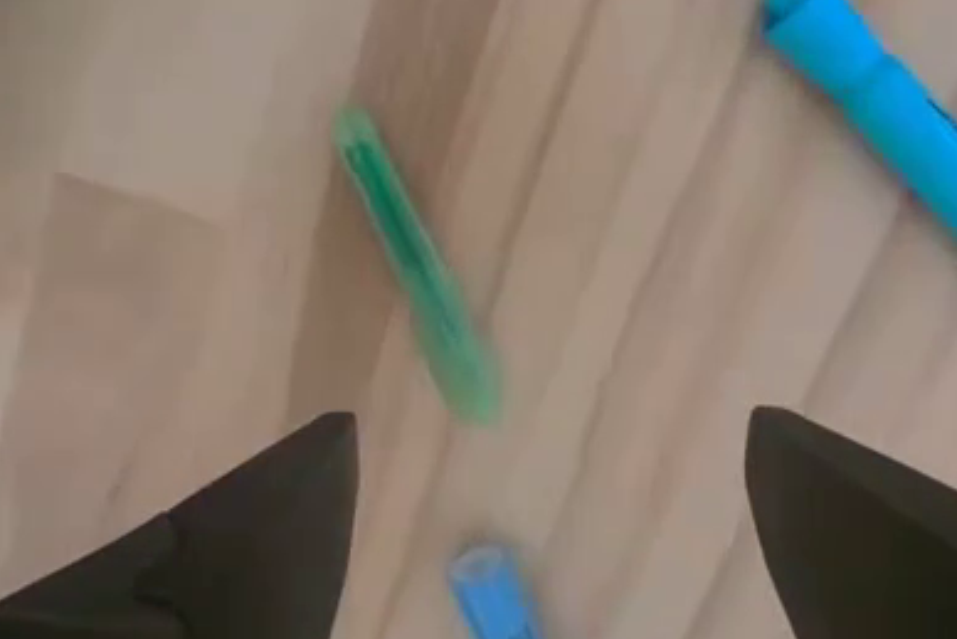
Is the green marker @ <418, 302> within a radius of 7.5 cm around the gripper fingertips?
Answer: no
